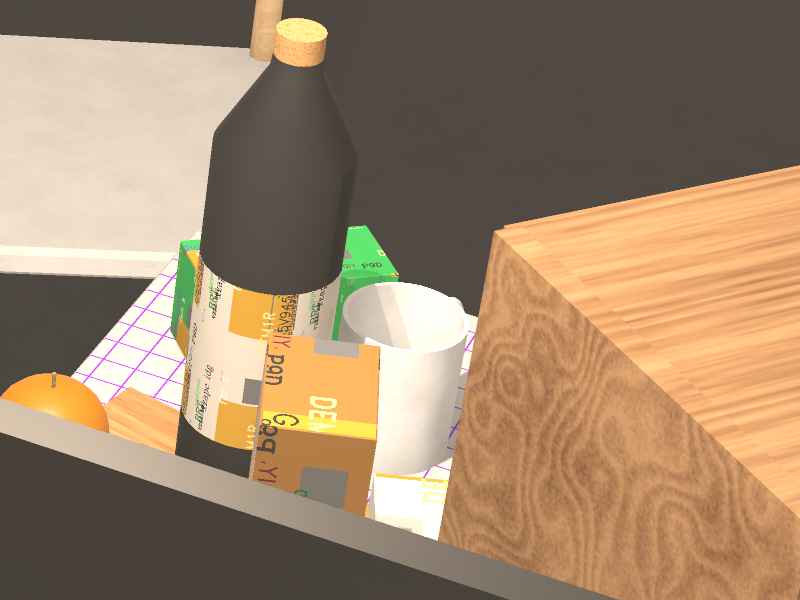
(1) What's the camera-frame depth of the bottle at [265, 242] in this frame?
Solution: 1.75 meters
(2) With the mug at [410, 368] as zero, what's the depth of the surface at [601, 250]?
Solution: -0.25 meters
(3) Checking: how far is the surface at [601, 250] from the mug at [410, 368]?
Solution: 0.28 meters
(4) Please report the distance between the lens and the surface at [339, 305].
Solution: 1.97 meters
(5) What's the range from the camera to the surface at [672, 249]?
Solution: 1.62 meters
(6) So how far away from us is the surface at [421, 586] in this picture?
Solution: 1.08 meters
